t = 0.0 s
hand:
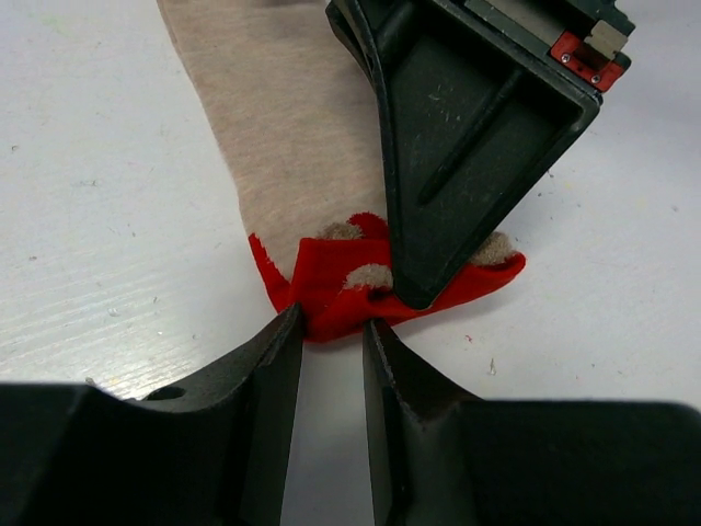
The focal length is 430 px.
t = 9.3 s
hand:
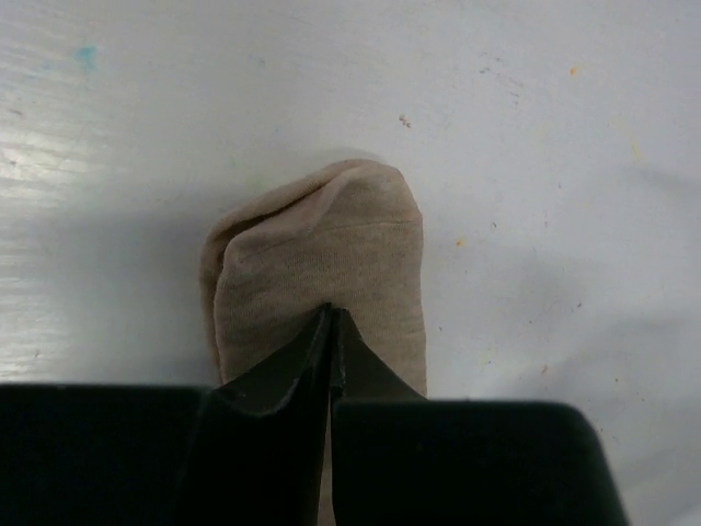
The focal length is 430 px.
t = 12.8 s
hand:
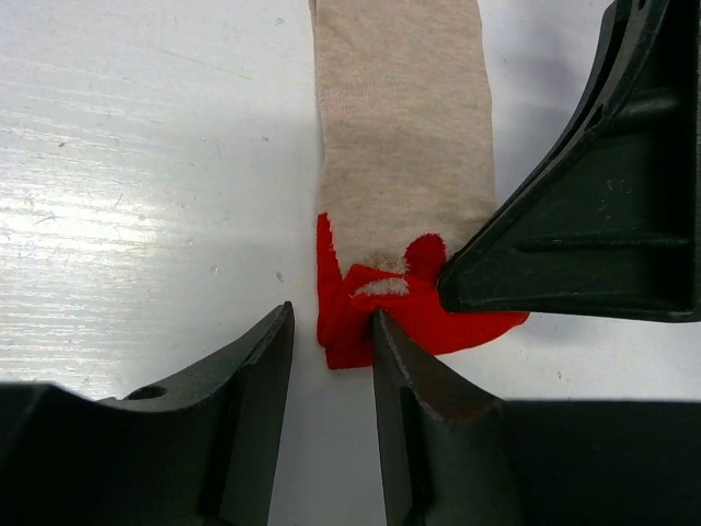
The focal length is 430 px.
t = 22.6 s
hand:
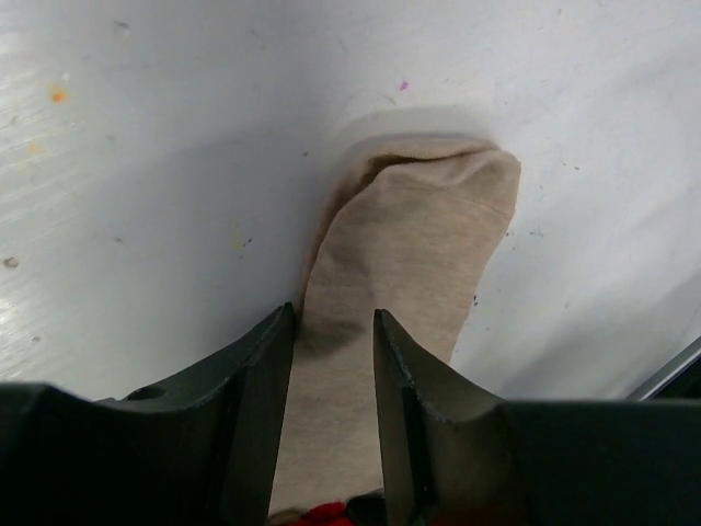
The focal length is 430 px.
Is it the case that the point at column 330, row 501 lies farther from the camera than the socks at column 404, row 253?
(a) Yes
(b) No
(a)
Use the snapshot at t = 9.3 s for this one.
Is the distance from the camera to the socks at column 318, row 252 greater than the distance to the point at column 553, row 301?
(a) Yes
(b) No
(b)
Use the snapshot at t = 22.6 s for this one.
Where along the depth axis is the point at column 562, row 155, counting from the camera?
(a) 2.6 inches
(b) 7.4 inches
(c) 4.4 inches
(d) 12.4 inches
(b)
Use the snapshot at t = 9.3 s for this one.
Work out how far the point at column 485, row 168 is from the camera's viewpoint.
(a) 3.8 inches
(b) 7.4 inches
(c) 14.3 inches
(b)
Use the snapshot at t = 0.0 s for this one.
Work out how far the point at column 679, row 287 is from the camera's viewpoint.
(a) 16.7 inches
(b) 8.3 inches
(b)
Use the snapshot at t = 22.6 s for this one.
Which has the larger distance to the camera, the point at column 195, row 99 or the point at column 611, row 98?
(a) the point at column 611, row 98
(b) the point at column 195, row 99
(a)
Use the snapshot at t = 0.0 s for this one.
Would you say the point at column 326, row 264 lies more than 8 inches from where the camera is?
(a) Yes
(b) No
(b)
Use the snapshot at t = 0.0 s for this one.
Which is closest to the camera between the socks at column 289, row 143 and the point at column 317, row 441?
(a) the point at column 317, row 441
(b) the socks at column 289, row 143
(a)
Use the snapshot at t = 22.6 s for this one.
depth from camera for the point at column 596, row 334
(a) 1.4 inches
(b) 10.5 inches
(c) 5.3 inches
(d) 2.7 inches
(b)
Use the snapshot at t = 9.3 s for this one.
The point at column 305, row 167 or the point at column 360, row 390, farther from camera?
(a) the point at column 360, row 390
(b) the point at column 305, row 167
(b)
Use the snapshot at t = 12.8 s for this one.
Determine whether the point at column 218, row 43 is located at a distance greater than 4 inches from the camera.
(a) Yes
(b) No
(a)
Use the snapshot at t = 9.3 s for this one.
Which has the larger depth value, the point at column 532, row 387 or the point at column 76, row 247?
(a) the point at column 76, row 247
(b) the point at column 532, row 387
(b)
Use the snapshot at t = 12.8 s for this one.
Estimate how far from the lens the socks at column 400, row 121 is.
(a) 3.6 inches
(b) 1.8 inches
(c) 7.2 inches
(c)
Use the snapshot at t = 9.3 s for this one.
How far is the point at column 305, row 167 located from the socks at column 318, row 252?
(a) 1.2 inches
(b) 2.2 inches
(a)
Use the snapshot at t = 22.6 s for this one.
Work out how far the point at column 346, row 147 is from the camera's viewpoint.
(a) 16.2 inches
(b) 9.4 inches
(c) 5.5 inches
(c)
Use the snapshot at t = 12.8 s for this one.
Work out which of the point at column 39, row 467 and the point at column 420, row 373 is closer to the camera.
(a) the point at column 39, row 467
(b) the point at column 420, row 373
(a)
